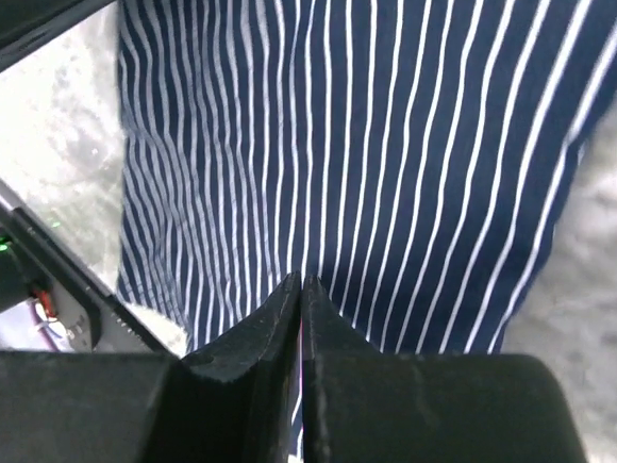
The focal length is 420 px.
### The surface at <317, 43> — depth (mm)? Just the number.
120

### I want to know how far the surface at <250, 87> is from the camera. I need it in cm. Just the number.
14.3

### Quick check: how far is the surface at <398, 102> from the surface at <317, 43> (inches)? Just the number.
1.2

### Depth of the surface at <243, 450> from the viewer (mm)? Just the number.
67

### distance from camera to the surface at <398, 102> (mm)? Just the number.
114

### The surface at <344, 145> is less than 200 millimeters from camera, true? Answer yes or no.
Yes.

